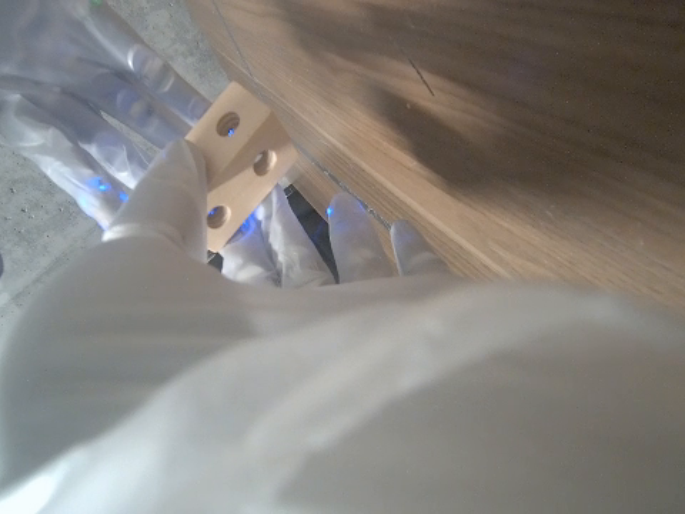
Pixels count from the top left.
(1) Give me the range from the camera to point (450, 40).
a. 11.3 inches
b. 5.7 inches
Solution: b. 5.7 inches
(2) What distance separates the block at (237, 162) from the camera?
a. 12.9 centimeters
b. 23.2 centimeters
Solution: a. 12.9 centimeters
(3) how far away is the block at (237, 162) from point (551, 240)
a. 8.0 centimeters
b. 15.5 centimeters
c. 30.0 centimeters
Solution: b. 15.5 centimeters
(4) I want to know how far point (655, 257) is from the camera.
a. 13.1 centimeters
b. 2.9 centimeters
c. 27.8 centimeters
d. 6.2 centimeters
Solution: a. 13.1 centimeters
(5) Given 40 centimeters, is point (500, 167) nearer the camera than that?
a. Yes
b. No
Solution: a. Yes
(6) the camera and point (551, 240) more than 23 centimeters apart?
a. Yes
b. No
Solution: b. No
